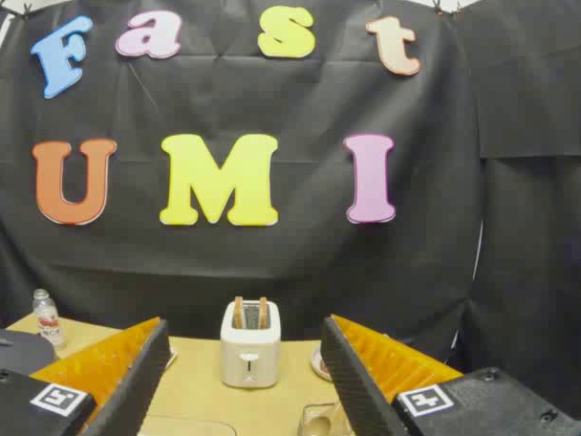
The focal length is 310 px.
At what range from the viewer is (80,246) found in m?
0.84

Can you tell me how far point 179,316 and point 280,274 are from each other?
0.37 meters

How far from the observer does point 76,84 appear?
2.583 ft

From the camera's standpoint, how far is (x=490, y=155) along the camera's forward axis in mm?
990

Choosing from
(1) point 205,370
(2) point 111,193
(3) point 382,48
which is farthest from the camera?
(3) point 382,48

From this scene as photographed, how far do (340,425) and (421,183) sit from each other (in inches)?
35.46

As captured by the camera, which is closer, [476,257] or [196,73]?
[196,73]

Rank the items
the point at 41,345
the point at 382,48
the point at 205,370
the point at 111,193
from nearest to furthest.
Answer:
1. the point at 41,345
2. the point at 205,370
3. the point at 111,193
4. the point at 382,48

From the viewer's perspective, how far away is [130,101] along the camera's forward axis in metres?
0.85

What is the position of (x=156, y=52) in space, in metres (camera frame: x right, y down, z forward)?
(-0.450, -0.661, 0.856)

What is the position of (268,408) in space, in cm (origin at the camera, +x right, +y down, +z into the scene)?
(-2.7, 45.3, 52.9)

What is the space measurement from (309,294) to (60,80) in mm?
1209

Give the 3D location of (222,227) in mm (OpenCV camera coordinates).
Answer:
(-210, 33, 934)

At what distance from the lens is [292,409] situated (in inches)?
20.77

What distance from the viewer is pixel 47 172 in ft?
2.57

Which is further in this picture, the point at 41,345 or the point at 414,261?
the point at 414,261

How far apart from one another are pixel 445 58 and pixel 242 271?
1.26 m

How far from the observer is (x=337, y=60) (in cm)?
98.5

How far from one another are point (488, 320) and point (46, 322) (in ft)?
4.66

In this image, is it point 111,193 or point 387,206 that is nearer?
point 111,193

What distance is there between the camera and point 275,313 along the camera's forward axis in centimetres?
71.1

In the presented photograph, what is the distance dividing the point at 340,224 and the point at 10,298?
1279 mm

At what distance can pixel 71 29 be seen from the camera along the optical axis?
0.72 metres
